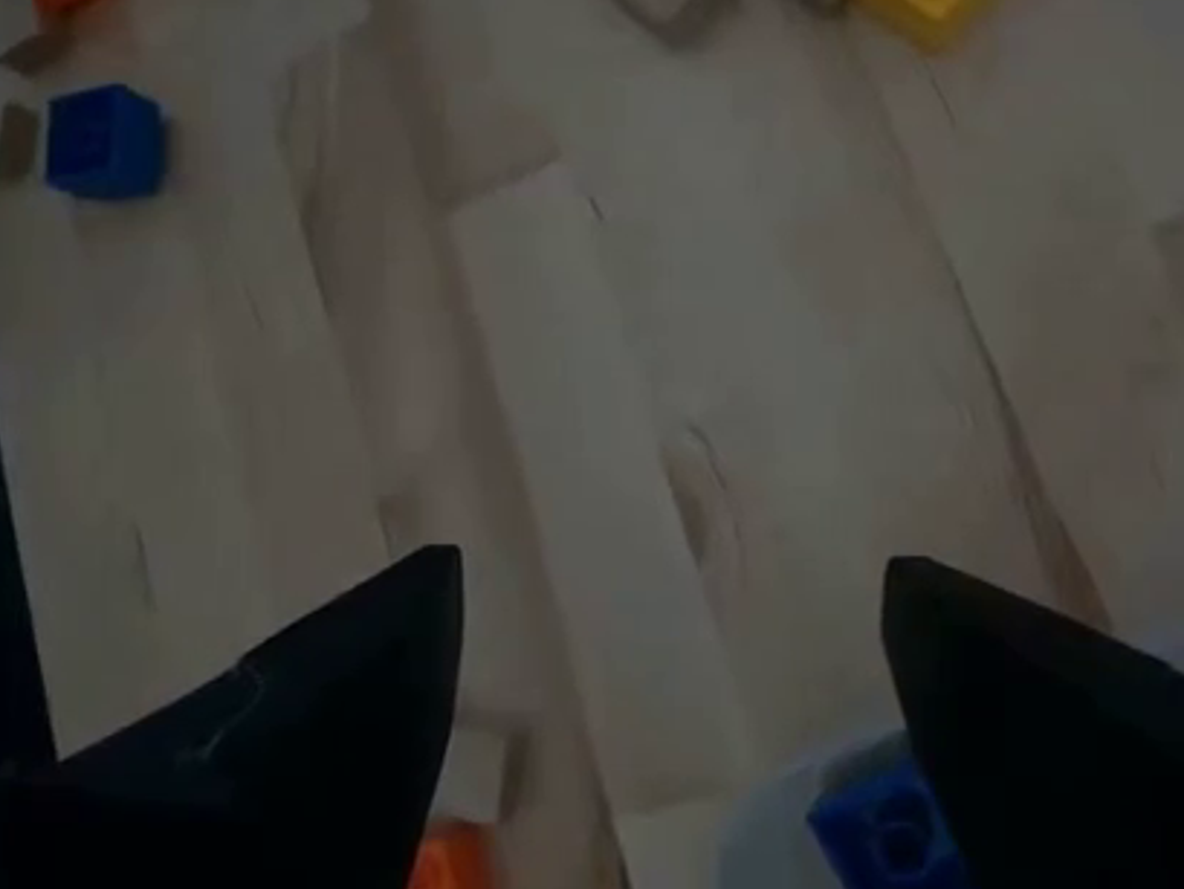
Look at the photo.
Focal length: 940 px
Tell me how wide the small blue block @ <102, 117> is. 39 millimetres
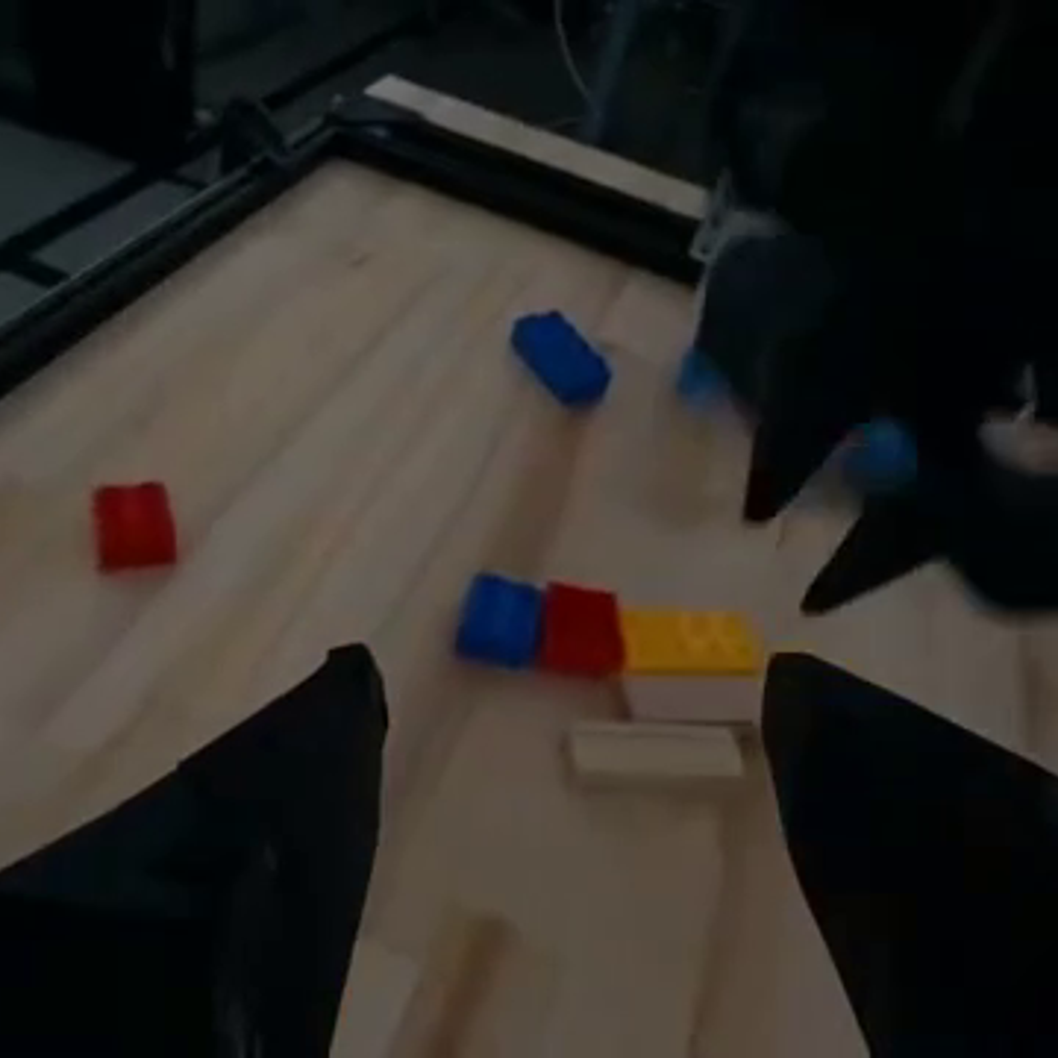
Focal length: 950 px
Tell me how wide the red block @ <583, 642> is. 34 millimetres
